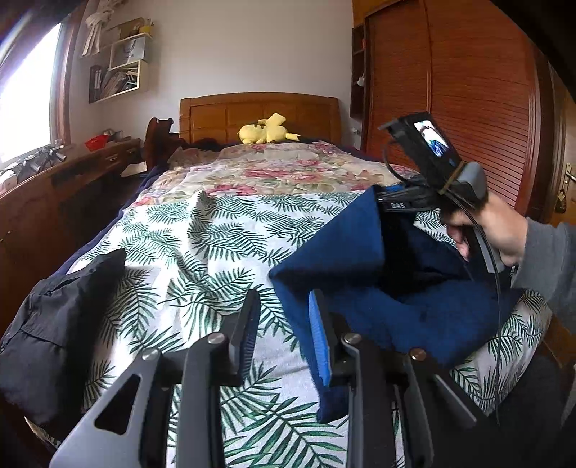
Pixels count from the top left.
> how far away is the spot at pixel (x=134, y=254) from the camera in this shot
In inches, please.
15.6 in
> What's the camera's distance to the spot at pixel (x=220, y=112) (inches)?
61.9 in
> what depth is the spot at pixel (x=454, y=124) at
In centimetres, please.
77.4 cm
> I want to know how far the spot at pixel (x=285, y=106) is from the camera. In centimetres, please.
167.3 cm
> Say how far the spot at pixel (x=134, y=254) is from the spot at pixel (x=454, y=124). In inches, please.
55.3 in
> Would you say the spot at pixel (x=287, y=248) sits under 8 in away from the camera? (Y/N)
N
